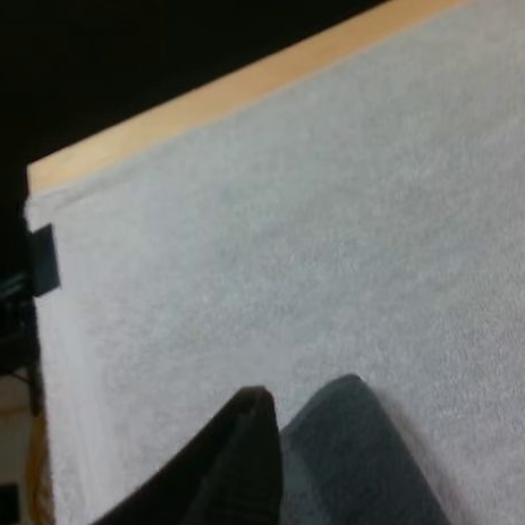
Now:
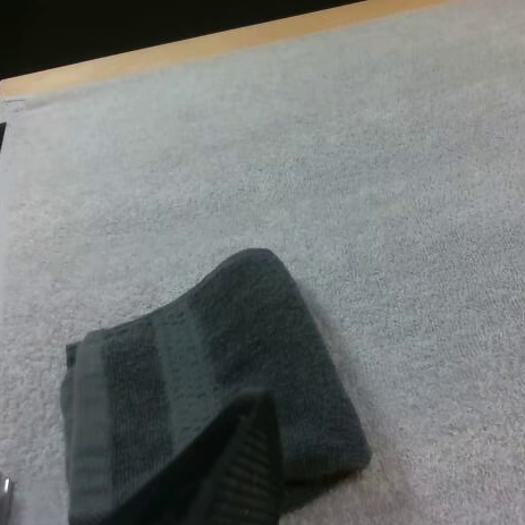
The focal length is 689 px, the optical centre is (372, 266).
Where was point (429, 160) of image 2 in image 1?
[479, 228]
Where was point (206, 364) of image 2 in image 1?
[324, 512]
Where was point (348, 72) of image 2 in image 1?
[375, 117]
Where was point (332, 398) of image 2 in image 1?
out of view
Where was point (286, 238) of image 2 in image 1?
[359, 341]
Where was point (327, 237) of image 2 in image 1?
[397, 336]
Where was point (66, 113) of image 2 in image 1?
[109, 206]
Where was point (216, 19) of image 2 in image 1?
[217, 37]
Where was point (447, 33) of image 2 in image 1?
[467, 50]
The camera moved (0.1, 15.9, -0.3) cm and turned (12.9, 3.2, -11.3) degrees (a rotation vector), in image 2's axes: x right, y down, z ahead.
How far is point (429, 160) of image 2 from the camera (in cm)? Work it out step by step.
Match in image 1: (479, 228)
Lens distortion: small
Without the rotation = (479, 228) rotated by (-12.9, -3.2, 11.3) degrees = (431, 401)
Shift in y = 401 − 160 = 241 px
Pixels from centre = 401 − 266 = 135 px
Depth = (focal length × move down − pixels from centre × move ahead) ÷ shift = (689 × 15.9 − 135 × (-0.3)) ÷ 241 = (10955.1 − (-40.5)) ÷ 241 = 10995.6 ÷ 241 = 45.6 cm
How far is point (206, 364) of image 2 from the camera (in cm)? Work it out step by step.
Match in image 1: (324, 512)
Lens distortion: small
Without the rotation = (324, 512) rotated by (-12.9, -3.2, 11.3) degrees = (208, 687)
Shift in y = 687 − 364 = 323 px
Pixels from centre = 687 − 266 = 421 px
Depth = (focal length × move down − pixels from centre × move ahead) ÷ shift = (689 × 15.9 − 421 × (-0.3)) ÷ 323 = (10955.1 − (-126.3)) ÷ 323 = 11081.4 ÷ 323 = 34.3 cm
